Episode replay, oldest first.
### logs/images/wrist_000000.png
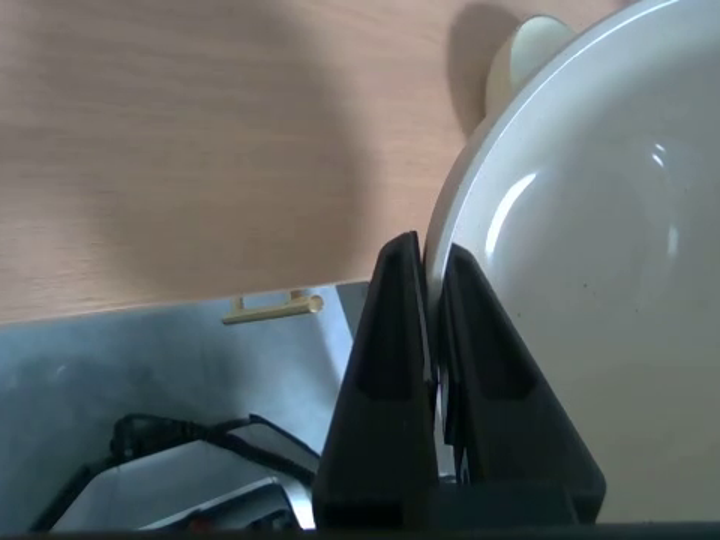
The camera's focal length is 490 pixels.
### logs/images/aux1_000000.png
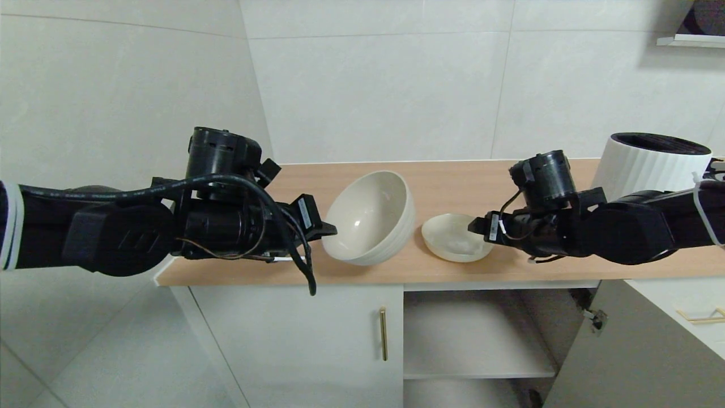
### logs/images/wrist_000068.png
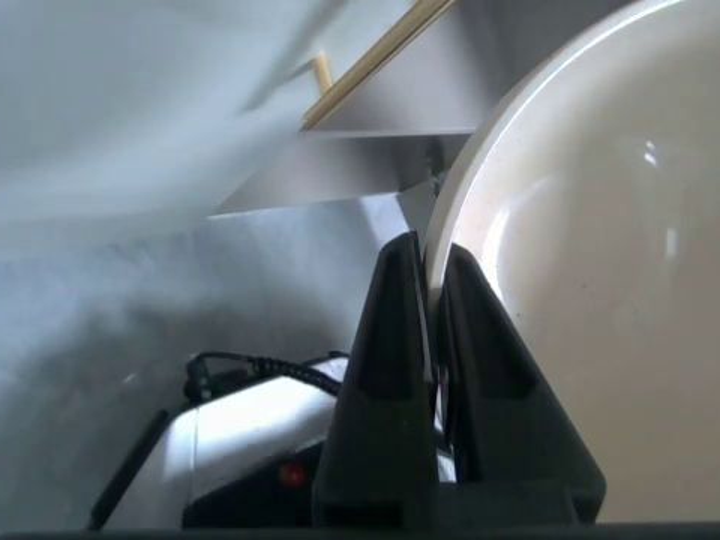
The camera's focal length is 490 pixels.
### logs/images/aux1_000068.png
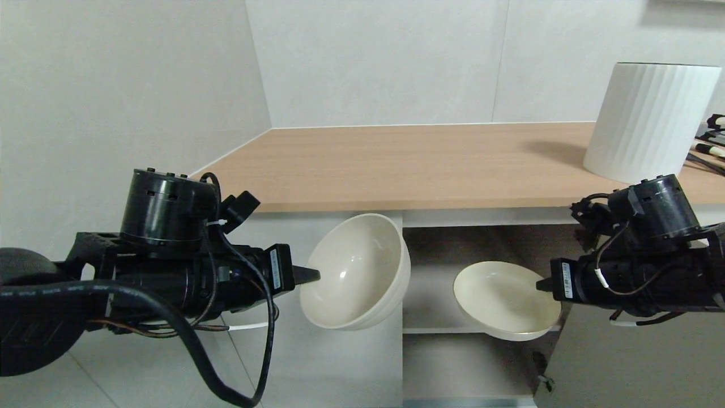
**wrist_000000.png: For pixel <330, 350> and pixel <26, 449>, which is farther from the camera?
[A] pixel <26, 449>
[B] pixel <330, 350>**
B

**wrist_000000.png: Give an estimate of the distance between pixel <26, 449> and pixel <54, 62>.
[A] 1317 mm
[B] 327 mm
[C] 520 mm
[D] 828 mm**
D

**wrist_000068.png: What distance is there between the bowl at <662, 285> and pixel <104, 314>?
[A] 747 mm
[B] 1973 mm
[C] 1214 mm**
A

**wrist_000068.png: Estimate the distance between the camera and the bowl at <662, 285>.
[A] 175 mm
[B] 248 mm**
A

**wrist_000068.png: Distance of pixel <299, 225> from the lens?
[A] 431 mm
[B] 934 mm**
B

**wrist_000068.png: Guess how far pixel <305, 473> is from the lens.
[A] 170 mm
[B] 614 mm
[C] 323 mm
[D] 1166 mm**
B

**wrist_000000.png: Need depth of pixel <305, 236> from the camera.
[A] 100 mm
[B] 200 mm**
B

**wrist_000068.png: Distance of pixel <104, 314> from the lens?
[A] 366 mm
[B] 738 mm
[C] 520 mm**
B

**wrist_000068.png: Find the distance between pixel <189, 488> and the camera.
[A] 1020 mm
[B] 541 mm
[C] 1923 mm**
B

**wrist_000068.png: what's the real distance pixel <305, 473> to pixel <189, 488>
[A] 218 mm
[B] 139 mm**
B

